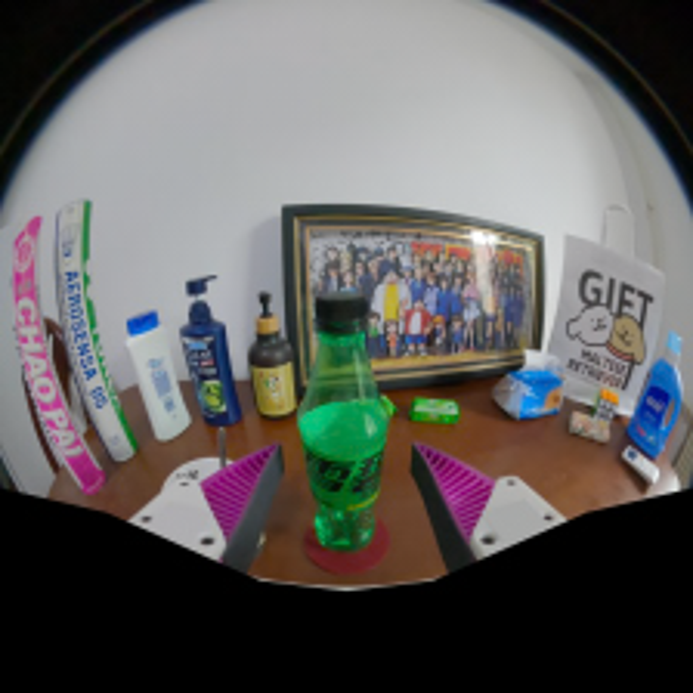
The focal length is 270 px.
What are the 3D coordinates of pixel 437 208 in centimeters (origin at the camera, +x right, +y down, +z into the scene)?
(19.8, -29.9, 51.5)

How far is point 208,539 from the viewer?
0.061 m

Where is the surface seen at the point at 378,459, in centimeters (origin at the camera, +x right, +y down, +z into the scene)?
(2.1, 7.4, 16.4)

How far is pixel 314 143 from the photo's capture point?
42.9 centimetres

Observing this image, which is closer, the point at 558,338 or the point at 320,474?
the point at 320,474

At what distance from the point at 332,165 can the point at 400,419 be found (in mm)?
499

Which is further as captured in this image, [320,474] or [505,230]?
[505,230]

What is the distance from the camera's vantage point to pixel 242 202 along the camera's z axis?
0.453m

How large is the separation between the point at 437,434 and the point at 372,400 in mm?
299

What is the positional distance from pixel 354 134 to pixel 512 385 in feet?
1.910

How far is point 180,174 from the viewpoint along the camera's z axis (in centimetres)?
39.9

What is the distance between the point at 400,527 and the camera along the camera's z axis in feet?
0.813

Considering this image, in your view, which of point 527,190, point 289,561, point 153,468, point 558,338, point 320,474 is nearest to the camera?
point 320,474

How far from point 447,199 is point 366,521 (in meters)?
0.605

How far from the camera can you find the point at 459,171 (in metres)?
0.487

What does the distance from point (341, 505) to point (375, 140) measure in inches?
24.05

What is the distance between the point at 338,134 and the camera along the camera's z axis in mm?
428

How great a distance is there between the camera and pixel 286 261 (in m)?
0.448

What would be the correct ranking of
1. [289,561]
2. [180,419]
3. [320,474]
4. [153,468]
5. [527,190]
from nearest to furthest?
[320,474] < [289,561] < [153,468] < [180,419] < [527,190]

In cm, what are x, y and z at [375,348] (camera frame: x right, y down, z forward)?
(5.5, 0.5, 51.7)

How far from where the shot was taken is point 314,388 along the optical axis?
156mm

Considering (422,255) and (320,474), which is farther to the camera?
(422,255)

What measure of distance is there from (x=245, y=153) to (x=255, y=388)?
461 millimetres
